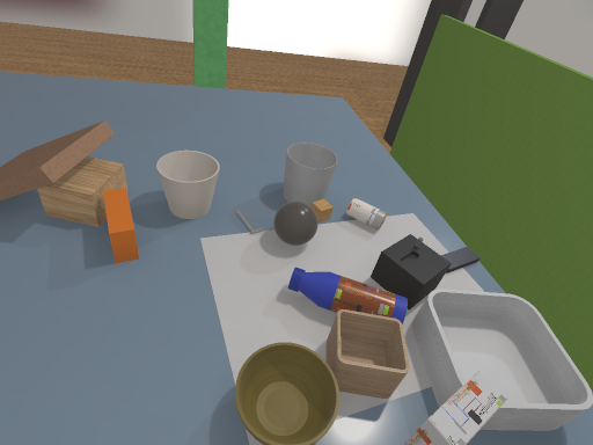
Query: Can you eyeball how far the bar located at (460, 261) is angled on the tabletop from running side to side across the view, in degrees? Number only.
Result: 28
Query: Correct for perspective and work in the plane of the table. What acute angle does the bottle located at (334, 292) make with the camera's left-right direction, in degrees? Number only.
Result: 17
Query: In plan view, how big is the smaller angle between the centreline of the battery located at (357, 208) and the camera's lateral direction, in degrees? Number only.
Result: 32
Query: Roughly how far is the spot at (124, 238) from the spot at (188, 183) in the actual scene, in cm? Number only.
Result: 11
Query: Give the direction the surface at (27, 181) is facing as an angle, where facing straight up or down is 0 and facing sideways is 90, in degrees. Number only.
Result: 90
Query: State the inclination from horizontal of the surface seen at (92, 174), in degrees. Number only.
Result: 0
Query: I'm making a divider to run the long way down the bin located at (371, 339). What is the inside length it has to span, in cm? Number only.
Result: 7
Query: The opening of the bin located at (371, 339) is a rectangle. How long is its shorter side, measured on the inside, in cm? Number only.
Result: 6
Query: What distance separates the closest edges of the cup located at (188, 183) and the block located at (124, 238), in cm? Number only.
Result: 5
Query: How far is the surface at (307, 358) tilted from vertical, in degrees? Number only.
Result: 14
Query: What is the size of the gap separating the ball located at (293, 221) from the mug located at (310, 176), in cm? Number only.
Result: 5
